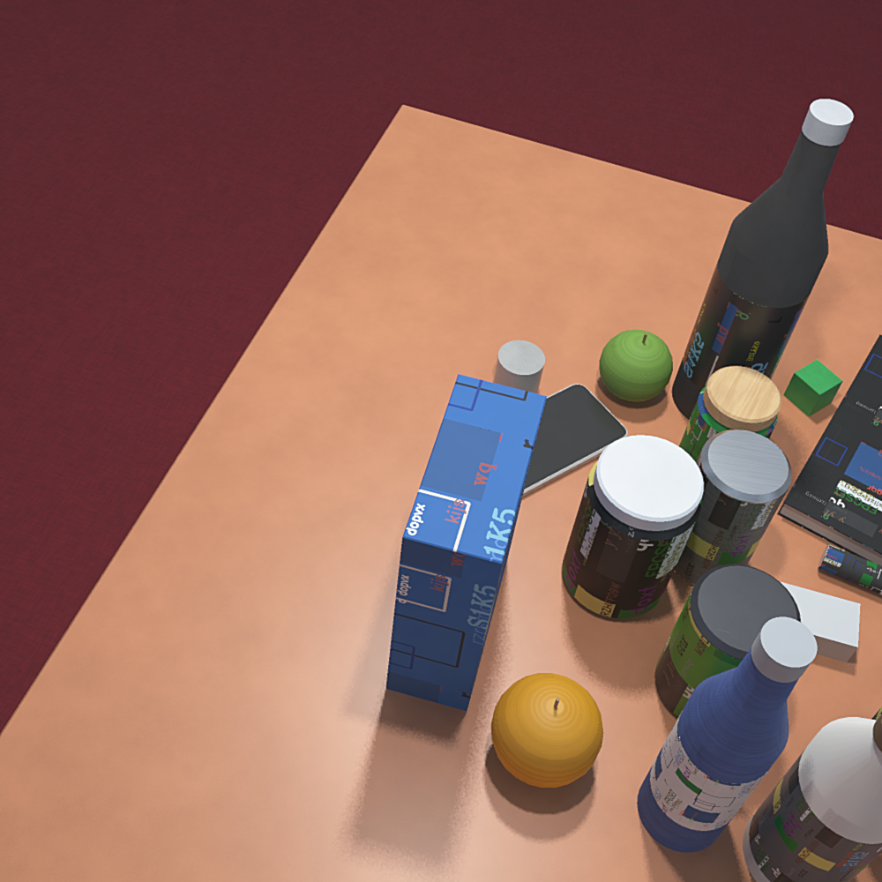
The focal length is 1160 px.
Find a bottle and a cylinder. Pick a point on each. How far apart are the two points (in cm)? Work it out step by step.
Bottle: pixel (766, 264), depth ≈ 86.5 cm
Cylinder: pixel (519, 366), depth ≈ 99.1 cm
Difference across the image ≈ 18.8 cm
Depth difference = 99.1 - 86.5 = 12.6 cm
Straight-line distance = sqrt(difference across the image^2 + depth difference^2) = sqrt(18.8^2 + 12.6^2) = 22.6 cm
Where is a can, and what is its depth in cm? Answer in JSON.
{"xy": [734, 500], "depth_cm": 81.6}
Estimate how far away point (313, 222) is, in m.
2.306
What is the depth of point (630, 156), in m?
2.532
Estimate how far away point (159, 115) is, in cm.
247.7
